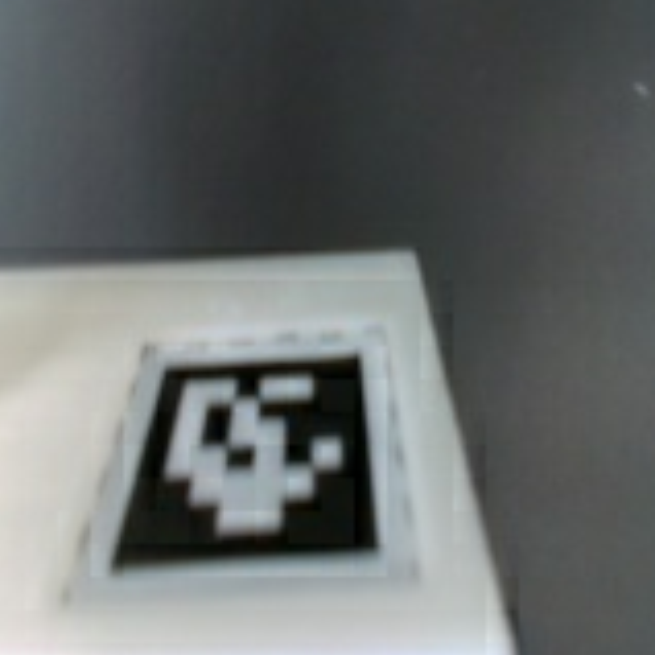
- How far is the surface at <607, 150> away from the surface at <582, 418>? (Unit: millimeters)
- 39 mm
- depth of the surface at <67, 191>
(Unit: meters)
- 0.150 m
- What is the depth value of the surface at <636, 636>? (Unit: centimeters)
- 18.0 cm
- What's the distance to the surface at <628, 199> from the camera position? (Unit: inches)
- 6.2 in
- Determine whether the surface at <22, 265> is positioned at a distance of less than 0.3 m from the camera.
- yep
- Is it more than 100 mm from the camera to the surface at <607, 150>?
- yep
